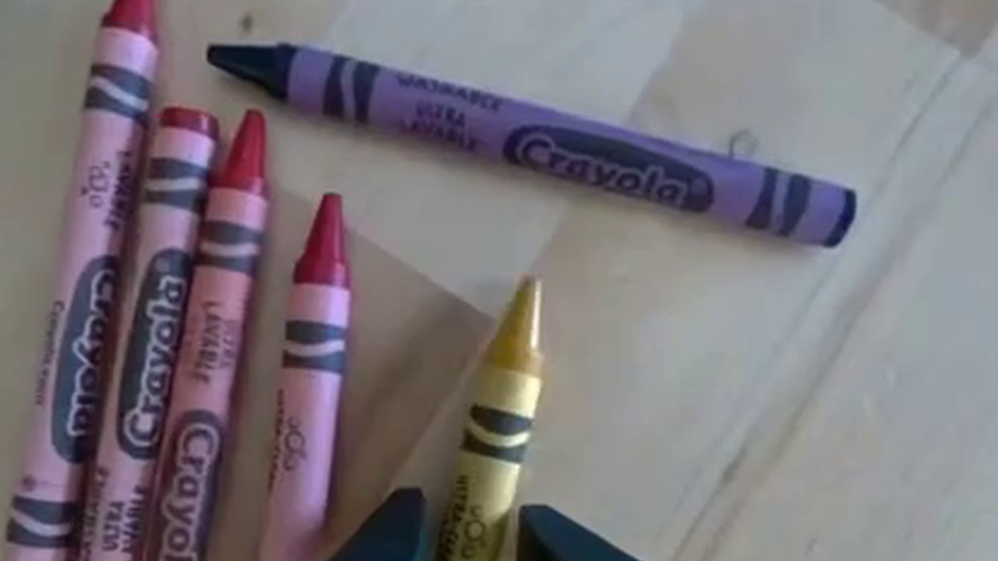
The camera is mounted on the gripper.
If y increases upward from the bottom of the image, is the y of the yellow crayon seen at <505, 405> minus the y of the purple crayon seen at <746, 193> positive or negative?

negative

To pan the camera from the yellow crayon seen at <505, 405> toward the pink crayon seen at <321, 285>, which way should it not turn, right or left?

right

Which side of the photo, bottom or top, should a crop start from so that the pink crayon seen at <321, 285> disappears before the yellow crayon seen at <505, 405>?

top

If a flashlight at the pink crayon seen at <321, 285> were aimed straight at the purple crayon seen at <746, 193>, which way across the photo would its beam point, left or right?

right

If the purple crayon seen at <746, 193> is to end up where the yellow crayon seen at <505, 405> is now, must it go right or left in the camera view?

left

